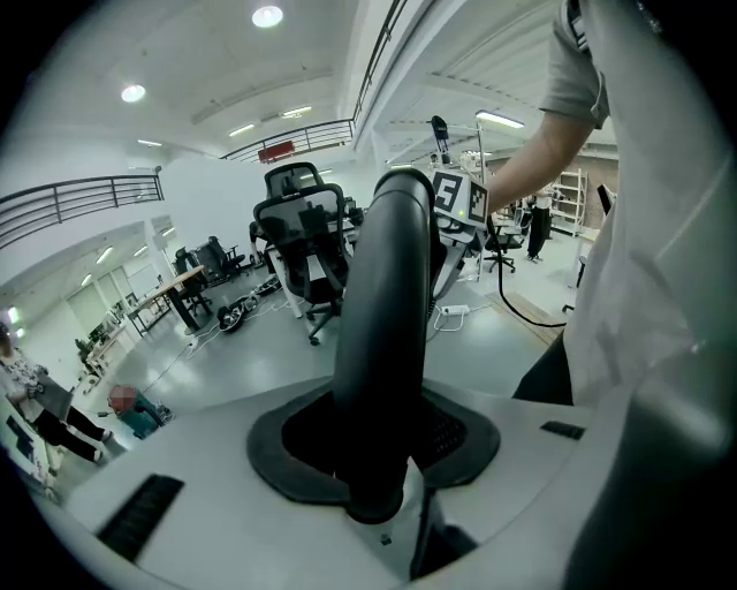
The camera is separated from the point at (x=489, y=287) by 209.1 cm.
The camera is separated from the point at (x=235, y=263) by 357.1 cm.
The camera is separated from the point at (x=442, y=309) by 139.6 cm.
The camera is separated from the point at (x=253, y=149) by 419.3 cm.
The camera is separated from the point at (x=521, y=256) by 270.0 cm.
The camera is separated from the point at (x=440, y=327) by 126.0 cm.
